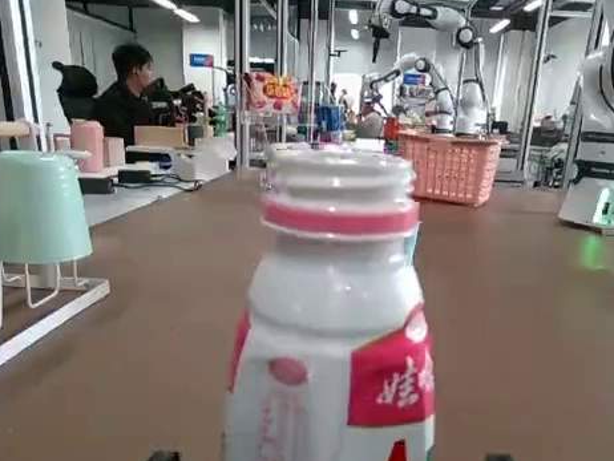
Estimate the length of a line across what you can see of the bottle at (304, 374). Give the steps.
Physical span ≈ 5.2 cm
Opposite edges: (230, 374), (433, 374)
Apparent span = 433 - 230 = 203 px
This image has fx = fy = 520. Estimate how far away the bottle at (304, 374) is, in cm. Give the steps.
Depth = focal length × physical span / apparent span = 520 × 5.2 / 203 = 13.3 cm
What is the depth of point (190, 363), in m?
0.434
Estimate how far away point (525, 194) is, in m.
1.647
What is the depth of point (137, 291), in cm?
58.6
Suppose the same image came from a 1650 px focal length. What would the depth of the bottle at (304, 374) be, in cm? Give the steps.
Depth = focal length × physical span / apparent span = 1650 × 5.2 / 203 = 42.3 cm
